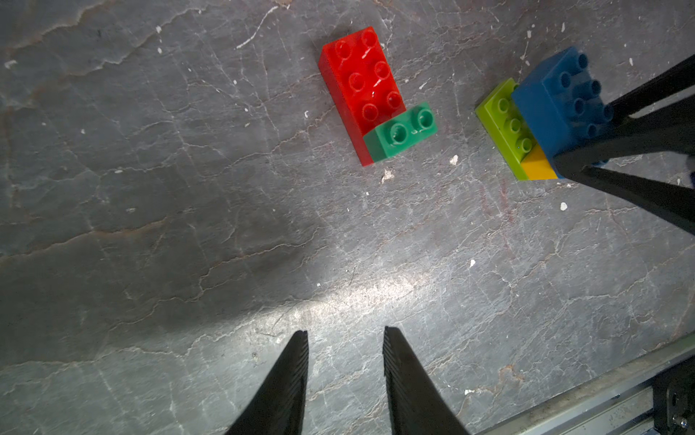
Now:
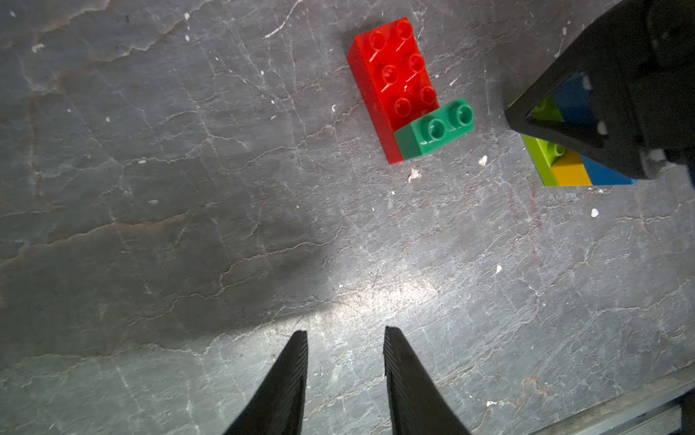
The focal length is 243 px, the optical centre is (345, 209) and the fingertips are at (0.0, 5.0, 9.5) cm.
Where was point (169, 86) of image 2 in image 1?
[143, 98]
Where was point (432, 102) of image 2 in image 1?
[398, 107]
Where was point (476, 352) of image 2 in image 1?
[453, 343]
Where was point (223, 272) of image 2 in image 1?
[202, 275]
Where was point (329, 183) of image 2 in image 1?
[304, 186]
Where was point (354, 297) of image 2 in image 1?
[332, 295]
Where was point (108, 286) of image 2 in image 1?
[88, 293]
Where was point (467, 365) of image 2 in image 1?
[444, 356]
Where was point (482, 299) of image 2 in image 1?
[457, 293]
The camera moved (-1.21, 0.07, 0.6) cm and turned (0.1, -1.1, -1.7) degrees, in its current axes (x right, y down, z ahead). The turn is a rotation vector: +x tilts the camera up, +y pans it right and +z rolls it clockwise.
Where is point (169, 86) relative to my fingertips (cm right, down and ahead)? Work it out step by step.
In image 1: (143, 98)
Lens distortion: small
Corrected for the turn = (143, 98) rotated by (-0.1, 1.1, 1.7) degrees = (154, 94)
Shift in x = 154 − 169 = -15 px
Pixels from centre = 154 − 345 = -191 px
Depth = (focal length × move right − pixels from centre × move ahead) / shift = (243 × (-1.21) − (-191) × 0.6) / (-15) = (-294.03 − (-114.6)) / (-15) = -179.43 / (-15) = 12.0 cm
Right of the camera ≈ -8.8 cm
Down from the camera ≈ -5.6 cm
From the fingertips = (right, down, depth) − fingertips = (-8.8, -5.6, 12.0) − (0.0, 5.0, 9.5) = (-8.8, -10.6, 2.5) cm
Would closing now pinch that exact spot? no
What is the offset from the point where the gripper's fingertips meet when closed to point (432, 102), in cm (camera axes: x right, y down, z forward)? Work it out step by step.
In image 1: (398, 107)
Lens distortion: small
Corrected for the turn = (398, 107) rotated by (-0.1, 1.1, 1.7) degrees = (406, 109)
Shift in x = 406 − 432 = -26 px
Pixels from centre = 406 − 345 = 61 px
Depth = (focal length × move right − pixels from centre × move ahead) / shift = (243 × (-1.21) − 61 × 0.6) / (-26) = (-294.03 − 36.6) / (-26) = -330.63 / (-26) = 12.7 cm
Right of the camera ≈ 4.5 cm
Down from the camera ≈ -5.2 cm
From the fingertips = (right, down, depth) − fingertips = (4.5, -5.2, 12.7) − (0.0, 5.0, 9.5) = (4.5, -10.2, 3.2) cm
Would closing now pinch that exact spot? no
